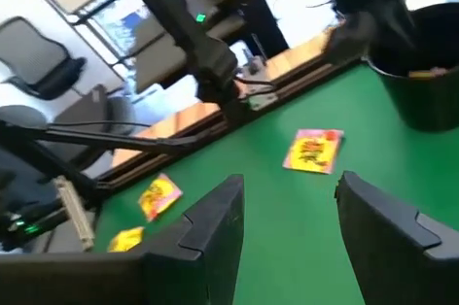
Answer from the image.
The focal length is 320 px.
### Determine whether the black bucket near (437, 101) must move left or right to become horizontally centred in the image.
left

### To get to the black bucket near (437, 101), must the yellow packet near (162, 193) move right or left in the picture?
right

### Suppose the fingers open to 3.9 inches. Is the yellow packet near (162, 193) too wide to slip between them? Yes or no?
no

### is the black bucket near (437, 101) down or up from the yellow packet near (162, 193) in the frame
up

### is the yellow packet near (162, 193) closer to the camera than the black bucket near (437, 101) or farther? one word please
farther

